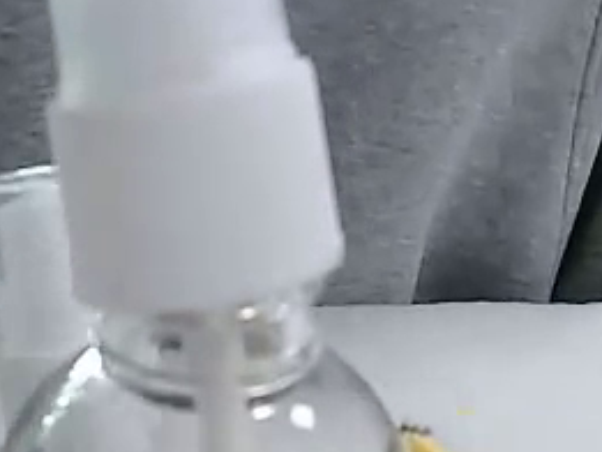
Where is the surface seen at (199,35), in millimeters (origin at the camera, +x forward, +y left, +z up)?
(89, 9, 16)

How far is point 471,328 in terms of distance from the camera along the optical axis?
537 mm

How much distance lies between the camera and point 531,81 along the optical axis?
1.759 feet

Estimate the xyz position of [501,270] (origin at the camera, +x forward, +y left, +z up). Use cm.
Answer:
(57.5, -10.6, -2.4)

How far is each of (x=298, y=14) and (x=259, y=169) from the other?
39.9cm

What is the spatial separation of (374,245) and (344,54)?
0.101m

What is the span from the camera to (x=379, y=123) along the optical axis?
0.513 metres

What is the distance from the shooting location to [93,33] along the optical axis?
9.0cm

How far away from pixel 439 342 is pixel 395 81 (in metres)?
0.128

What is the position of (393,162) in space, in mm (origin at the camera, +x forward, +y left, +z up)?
(525, -45, 31)

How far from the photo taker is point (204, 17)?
0.291 feet

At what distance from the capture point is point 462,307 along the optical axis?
557 mm

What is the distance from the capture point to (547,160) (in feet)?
1.837

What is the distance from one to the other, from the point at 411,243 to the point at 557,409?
0.368ft

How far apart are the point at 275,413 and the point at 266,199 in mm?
21

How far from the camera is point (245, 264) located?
0.296 ft

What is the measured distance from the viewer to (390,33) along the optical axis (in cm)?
49.6
